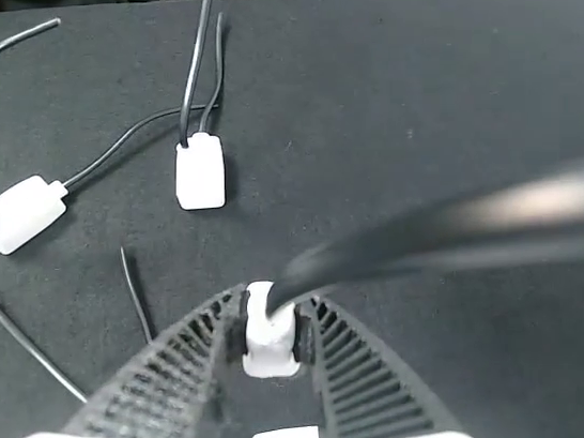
Looking through the camera, the point at (384, 42) is about 39 cm away.
Comparing how far the point at (61, 100) and the point at (293, 393) are from the camera, the farther is the point at (61, 100).
Along the camera's viewing axis, the point at (398, 391) is 9 cm out.
Between the point at (512, 59) and the point at (183, 306), the one lying at greater depth is the point at (512, 59).
The 3D distance between the point at (293, 393) and the point at (450, 289) comes to 11 cm.
